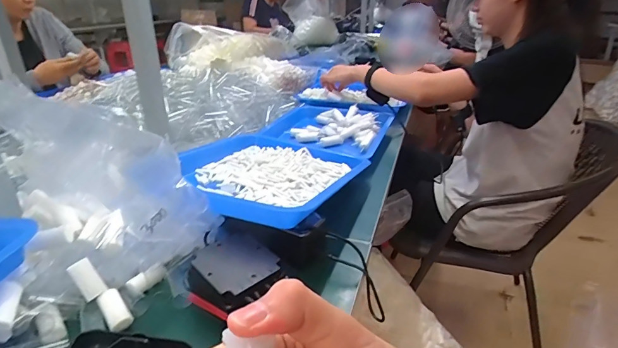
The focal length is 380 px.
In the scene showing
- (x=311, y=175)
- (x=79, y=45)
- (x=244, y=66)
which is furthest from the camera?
(x=79, y=45)

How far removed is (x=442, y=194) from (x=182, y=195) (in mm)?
820

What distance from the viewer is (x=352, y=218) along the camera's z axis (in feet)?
2.451

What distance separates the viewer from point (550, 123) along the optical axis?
35.90 inches

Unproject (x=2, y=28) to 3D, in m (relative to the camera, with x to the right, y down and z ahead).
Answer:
(-0.580, -0.276, 0.724)

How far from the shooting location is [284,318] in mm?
147

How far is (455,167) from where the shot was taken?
1.181m

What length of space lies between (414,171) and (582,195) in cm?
42.4

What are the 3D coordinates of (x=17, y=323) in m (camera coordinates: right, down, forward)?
(-0.269, 0.138, 0.352)

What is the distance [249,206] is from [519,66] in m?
0.786

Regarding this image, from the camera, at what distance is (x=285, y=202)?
0.505m

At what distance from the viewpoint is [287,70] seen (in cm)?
126.1

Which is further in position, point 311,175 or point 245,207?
point 311,175

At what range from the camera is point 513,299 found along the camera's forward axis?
1444 mm

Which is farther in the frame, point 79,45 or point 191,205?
point 79,45

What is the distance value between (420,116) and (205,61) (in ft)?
4.933

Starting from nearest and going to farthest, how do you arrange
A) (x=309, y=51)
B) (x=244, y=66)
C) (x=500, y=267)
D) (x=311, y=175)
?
(x=311, y=175)
(x=500, y=267)
(x=244, y=66)
(x=309, y=51)

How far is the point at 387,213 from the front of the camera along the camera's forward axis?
37.54 inches

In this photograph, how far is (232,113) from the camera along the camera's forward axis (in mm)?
829

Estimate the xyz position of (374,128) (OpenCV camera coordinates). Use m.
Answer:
(0.152, -0.107, 0.889)

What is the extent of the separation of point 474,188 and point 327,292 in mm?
717

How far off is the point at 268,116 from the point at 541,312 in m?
1.377

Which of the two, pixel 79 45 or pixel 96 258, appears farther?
pixel 79 45
